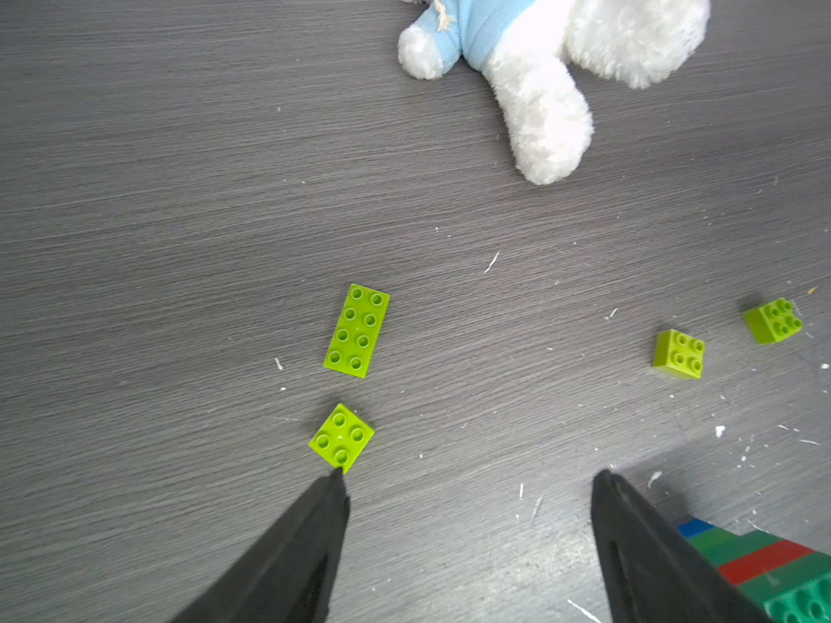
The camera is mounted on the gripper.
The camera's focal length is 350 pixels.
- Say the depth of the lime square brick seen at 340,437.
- Approx. 23.8 centimetres.
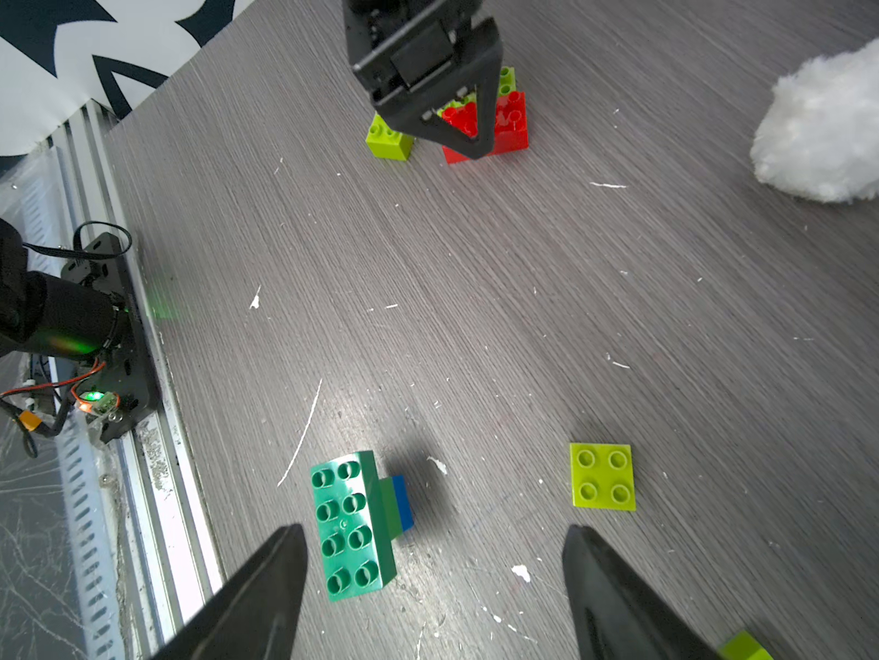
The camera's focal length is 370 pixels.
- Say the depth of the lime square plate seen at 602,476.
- Approx. 20.2 centimetres.
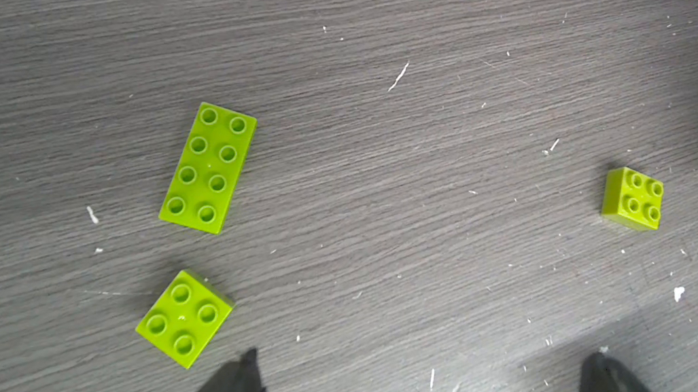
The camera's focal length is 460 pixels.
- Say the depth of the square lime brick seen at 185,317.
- Approx. 22.4 centimetres.
